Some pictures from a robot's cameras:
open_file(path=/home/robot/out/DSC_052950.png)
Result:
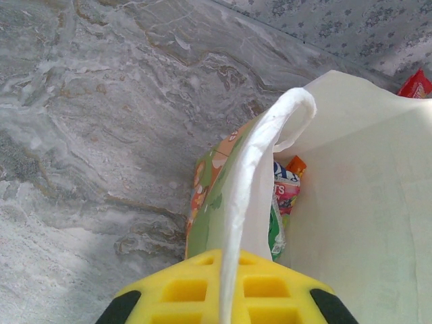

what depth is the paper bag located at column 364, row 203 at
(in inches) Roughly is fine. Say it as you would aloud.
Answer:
eleven inches
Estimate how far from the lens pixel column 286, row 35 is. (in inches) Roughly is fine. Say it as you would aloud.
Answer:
twenty-one inches
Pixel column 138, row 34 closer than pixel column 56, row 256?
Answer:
no
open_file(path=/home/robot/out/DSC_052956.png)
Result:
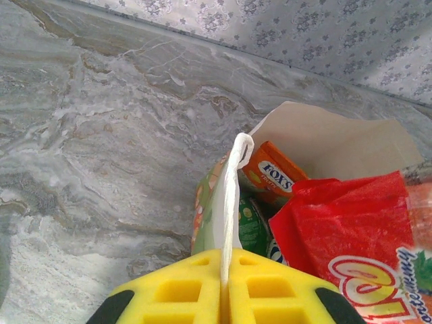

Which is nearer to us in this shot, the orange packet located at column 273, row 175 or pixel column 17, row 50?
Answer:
the orange packet located at column 273, row 175
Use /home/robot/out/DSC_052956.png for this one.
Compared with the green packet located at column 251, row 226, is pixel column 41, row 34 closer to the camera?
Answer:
no
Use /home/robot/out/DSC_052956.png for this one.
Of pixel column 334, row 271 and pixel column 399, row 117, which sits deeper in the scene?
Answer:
pixel column 399, row 117
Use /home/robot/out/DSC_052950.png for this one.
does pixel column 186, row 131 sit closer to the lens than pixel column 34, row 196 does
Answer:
no
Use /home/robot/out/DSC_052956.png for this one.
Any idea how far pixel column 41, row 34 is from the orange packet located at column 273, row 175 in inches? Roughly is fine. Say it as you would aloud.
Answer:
eighteen inches
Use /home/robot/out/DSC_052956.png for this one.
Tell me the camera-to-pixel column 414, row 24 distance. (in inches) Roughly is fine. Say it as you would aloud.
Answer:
twenty inches
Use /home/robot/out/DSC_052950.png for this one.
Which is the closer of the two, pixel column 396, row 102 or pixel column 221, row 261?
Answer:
pixel column 221, row 261
